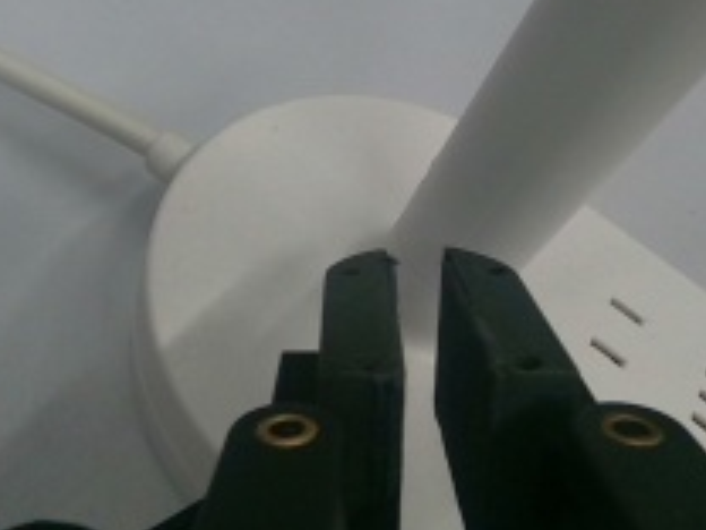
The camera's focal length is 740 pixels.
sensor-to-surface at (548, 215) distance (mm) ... 90
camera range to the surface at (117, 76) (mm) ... 184
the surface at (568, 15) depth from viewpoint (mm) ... 84
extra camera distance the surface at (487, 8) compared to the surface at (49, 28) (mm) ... 64
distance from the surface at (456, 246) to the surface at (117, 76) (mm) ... 121
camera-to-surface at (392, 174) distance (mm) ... 153
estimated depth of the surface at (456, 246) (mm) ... 99
